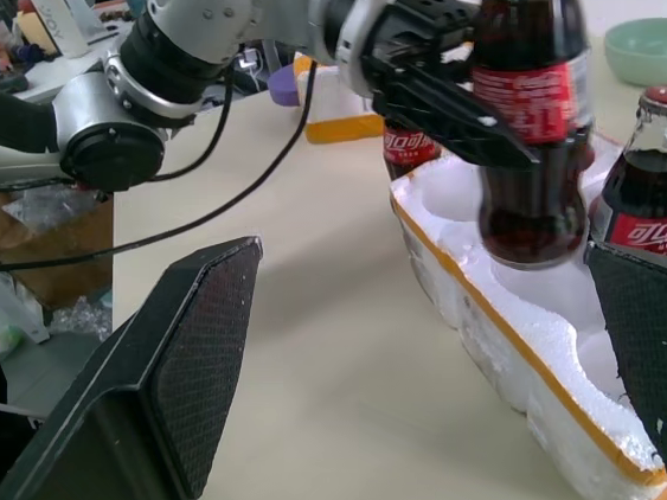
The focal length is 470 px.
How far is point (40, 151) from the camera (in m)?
0.304
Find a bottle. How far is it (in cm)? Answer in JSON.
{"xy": [531, 39], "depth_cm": 19.4}
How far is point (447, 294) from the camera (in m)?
0.343
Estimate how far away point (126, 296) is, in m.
0.461
